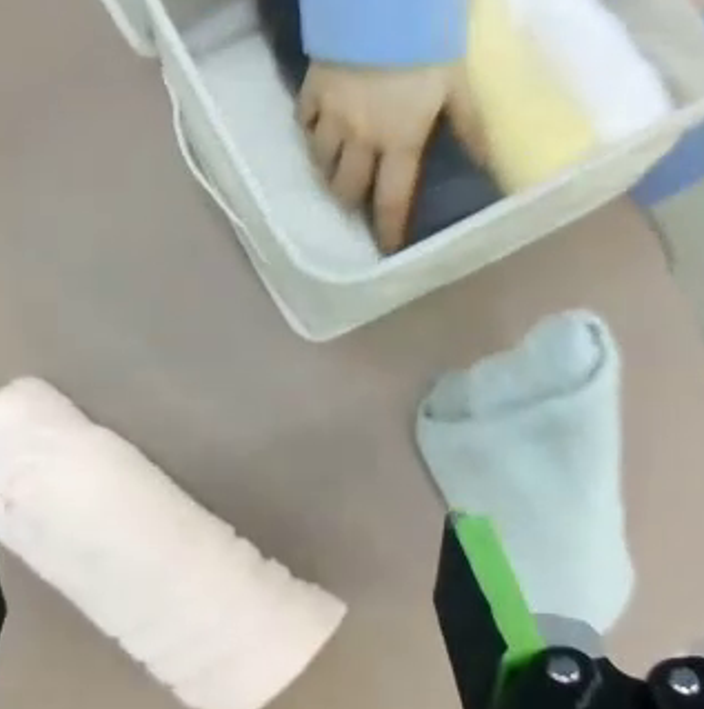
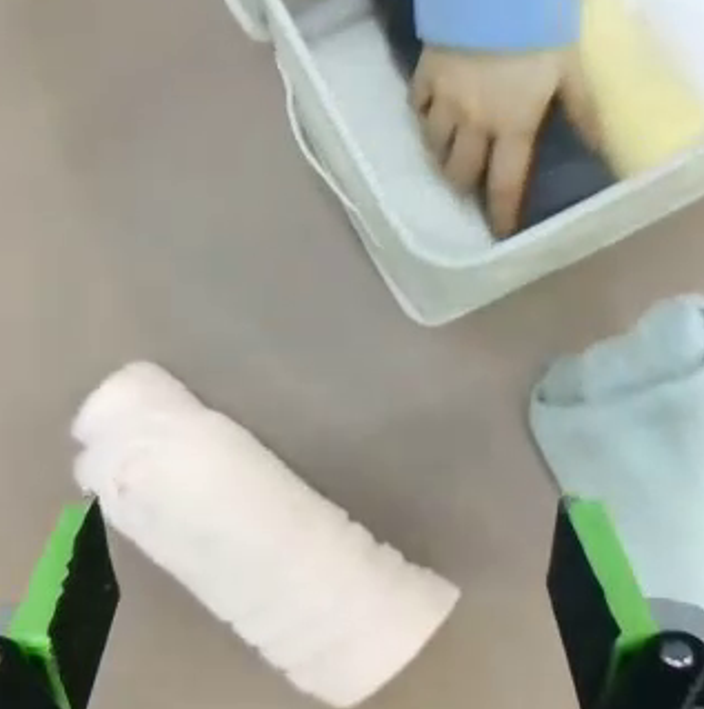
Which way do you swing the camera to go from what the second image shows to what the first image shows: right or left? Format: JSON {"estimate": "right"}
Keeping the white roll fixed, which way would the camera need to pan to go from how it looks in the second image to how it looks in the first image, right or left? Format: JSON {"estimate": "right"}
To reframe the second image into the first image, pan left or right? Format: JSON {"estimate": "right"}
